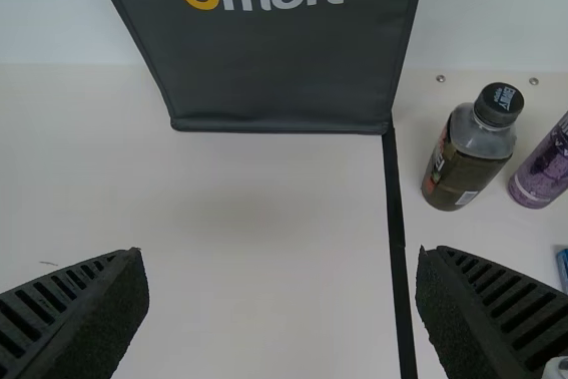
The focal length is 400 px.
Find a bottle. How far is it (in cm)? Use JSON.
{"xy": [475, 145], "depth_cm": 38.4}
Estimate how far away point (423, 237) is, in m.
0.478
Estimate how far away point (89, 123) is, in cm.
54.3
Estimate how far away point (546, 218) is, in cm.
49.1
